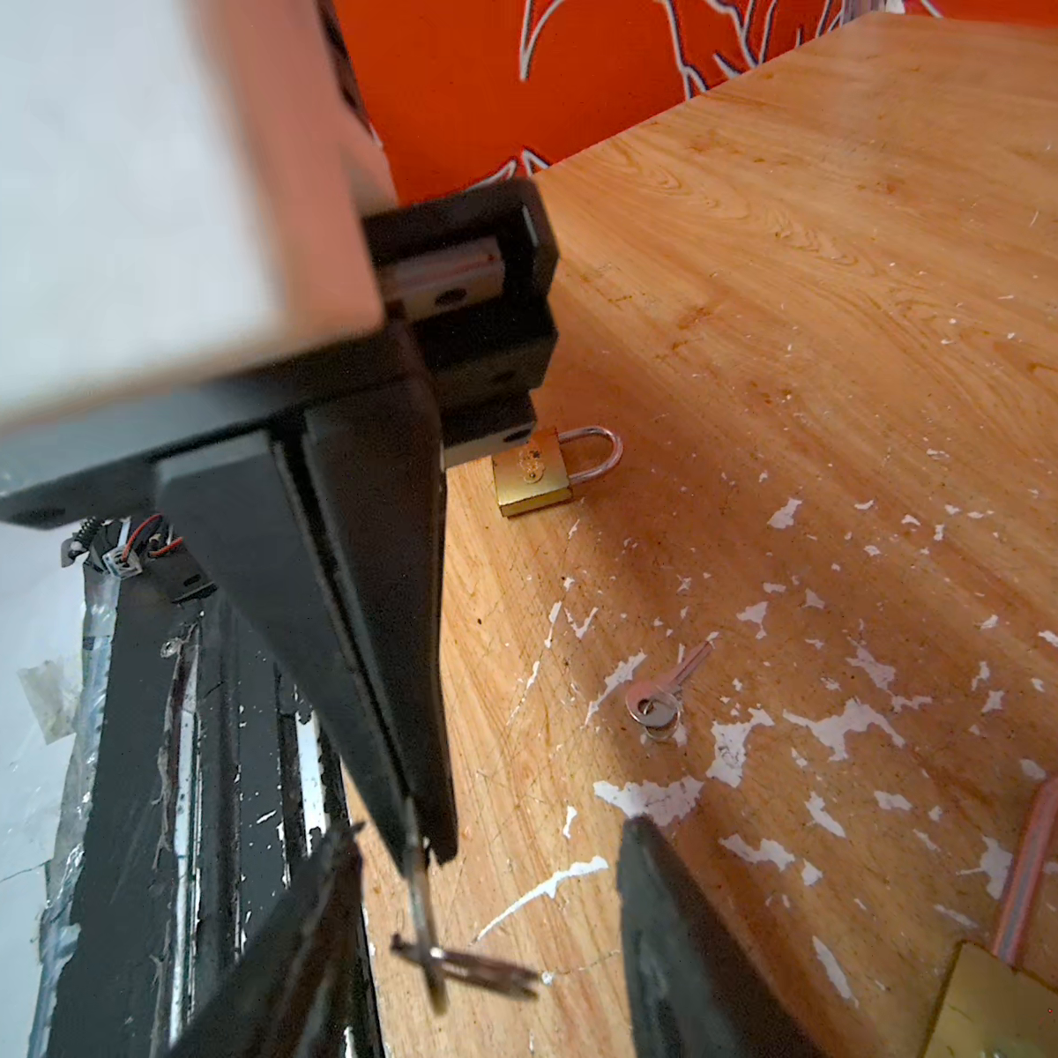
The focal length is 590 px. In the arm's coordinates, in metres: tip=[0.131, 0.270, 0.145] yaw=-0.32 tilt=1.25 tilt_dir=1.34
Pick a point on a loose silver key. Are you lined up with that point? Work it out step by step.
Loose silver key: pixel (658, 697)
Going straight down, the gripper lands at: (605, 986)
Gap right in the image ≈ 0.035 m
Gap up in the image ≈ 0.086 m
Image right, in the arm's axes = (cos(yaw), sin(yaw)) = (cos(-0.32), sin(-0.32)) = (0.949, -0.315)
Image up, in the arm's axes = (-sin(yaw), cos(yaw)) = (0.315, 0.949)
Move = gap right * image right + gap up * image up = 0.035 * (0.949, -0.315) + 0.086 * (0.315, 0.949) = (0.060, 0.071) m
New position = tip + move = (0.131, 0.270) + (0.060, 0.071) = (0.191, 0.341) m
Length of the move = sqrt(0.060^2 + 0.071^2) = 0.093 m
Lined up (within 0.02 m)? 0.093 >= 0.02, so no
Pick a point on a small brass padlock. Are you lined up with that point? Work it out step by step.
Small brass padlock: pixel (532, 473)
Going straight down, the gripper lands at: (605, 986)
Gap right in the image ≈ -0.006 m
Gap up in the image ≈ 0.208 m
Image right, in the arm's axes = (cos(yaw), sin(yaw)) = (cos(-0.32), sin(-0.32)) = (0.949, -0.315)
Image up, in the arm's axes = (-sin(yaw), cos(yaw)) = (0.315, 0.949)
Move = gap right * image right + gap up * image up = -0.006 * (0.949, -0.315) + 0.208 * (0.315, 0.949) = (0.060, 0.199) m
New position = tip + move = (0.131, 0.270) + (0.060, 0.199) = (0.191, 0.469) m
Length of the move = sqrt(0.060^2 + 0.199^2) = 0.208 m
Lined up (within 0.02 m)? 0.208 >= 0.02, so no
